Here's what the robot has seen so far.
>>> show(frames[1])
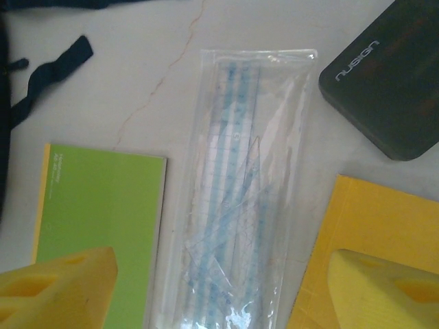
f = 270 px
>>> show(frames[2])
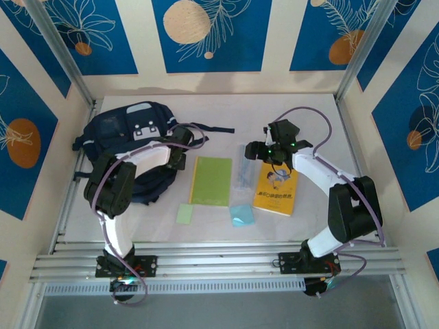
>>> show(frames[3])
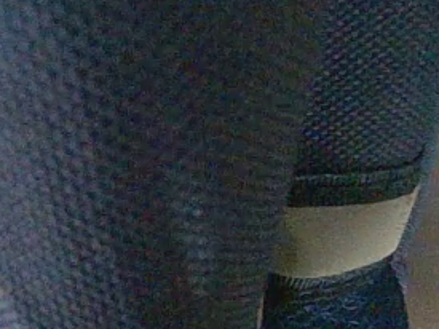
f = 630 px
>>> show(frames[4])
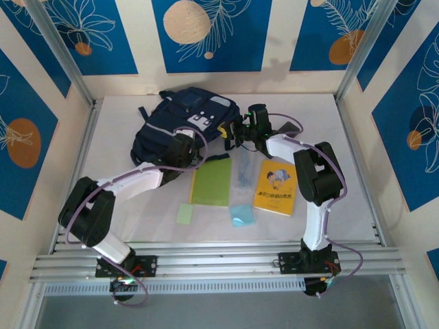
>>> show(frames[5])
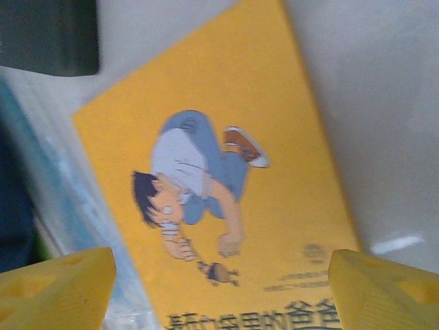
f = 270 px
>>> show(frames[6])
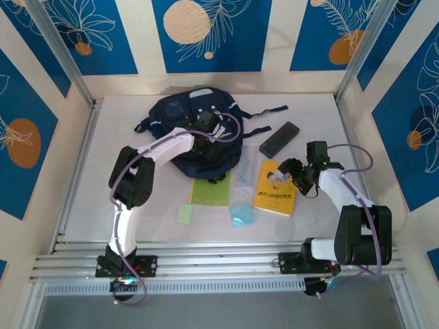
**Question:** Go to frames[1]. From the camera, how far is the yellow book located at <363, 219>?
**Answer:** From where the picture was taken, the yellow book located at <363, 219> is about 15.3 cm away.

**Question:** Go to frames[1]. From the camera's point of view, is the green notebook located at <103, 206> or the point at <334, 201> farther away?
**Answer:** Of the point at <334, 201> and the green notebook located at <103, 206>, the more distant from the viewpoint is the green notebook located at <103, 206>.

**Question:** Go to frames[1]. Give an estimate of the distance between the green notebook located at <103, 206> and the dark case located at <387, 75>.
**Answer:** The Euclidean distance from the green notebook located at <103, 206> to the dark case located at <387, 75> measures 23.0 cm.

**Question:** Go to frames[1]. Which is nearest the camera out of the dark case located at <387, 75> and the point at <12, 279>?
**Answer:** Weighing the dark case located at <387, 75> against the point at <12, 279> for camera distance, the nearer is the point at <12, 279>.

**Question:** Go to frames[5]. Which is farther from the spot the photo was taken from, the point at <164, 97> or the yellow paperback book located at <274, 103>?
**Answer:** Of the point at <164, 97> and the yellow paperback book located at <274, 103>, the one sitting further away is the point at <164, 97>.

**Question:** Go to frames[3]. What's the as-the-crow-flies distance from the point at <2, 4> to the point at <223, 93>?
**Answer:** The straight-line distance between the point at <2, 4> and the point at <223, 93> is 2.0 cm.

